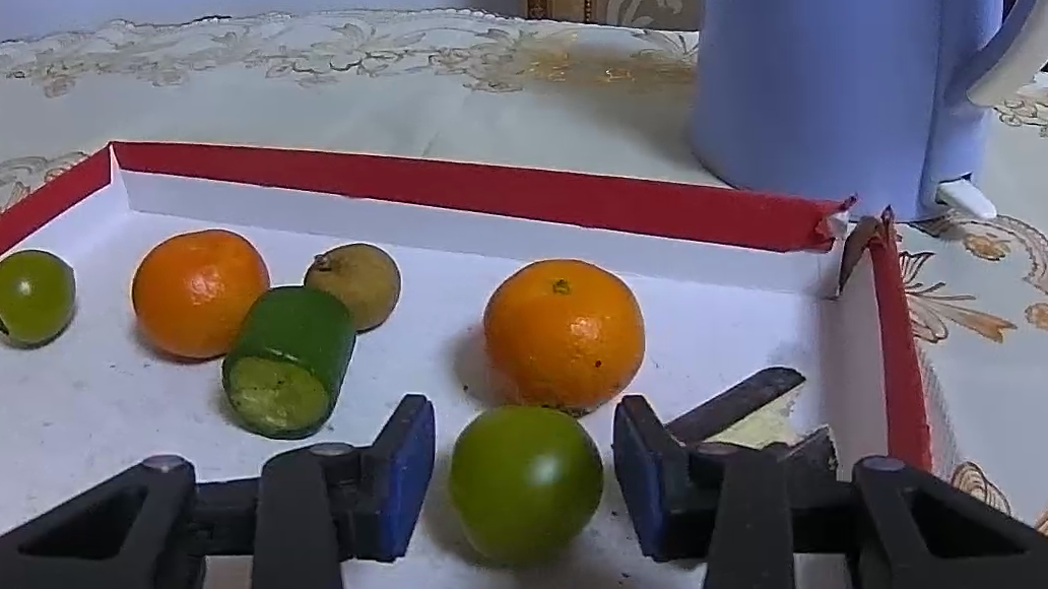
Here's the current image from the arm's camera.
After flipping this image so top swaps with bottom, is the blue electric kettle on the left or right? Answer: right
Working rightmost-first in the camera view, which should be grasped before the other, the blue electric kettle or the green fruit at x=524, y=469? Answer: the blue electric kettle
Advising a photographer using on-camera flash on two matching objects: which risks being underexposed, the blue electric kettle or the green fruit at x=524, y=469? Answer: the blue electric kettle
